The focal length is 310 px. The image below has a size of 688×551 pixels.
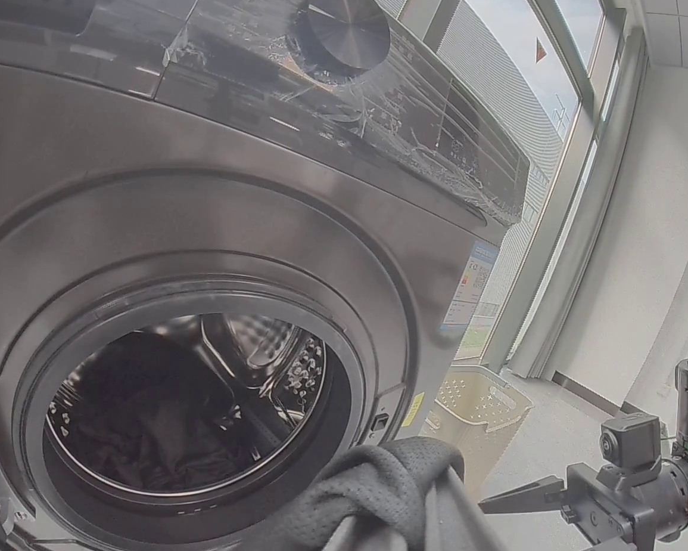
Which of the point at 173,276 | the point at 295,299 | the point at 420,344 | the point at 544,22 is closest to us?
the point at 173,276

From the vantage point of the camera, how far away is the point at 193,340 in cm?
49.8

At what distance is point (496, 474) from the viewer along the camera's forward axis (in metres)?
0.90

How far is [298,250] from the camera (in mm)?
228

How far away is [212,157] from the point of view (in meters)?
0.17

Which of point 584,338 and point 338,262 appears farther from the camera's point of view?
point 584,338

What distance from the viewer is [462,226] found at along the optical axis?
0.980 feet

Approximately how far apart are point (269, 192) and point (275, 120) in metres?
0.04

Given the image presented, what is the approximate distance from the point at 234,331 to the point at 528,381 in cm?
200.1

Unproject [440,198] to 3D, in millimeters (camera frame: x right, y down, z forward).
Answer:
(85, -70, 266)

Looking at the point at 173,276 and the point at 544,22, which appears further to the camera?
the point at 544,22

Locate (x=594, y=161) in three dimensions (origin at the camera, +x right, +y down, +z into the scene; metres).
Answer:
(1.703, -0.841, 1.649)

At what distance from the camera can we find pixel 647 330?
1428mm

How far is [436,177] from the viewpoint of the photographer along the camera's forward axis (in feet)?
0.82

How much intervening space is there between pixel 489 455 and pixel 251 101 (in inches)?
37.26

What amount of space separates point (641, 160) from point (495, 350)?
1775 mm

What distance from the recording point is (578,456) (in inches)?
41.82

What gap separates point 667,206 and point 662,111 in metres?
0.75

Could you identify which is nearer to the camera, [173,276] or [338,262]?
[173,276]

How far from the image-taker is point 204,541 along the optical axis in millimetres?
268

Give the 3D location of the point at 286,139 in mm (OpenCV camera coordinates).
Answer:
(-37, -81, 181)

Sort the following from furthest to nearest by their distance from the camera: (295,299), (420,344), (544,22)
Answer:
(544,22), (420,344), (295,299)

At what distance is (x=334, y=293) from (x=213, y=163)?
0.452 ft
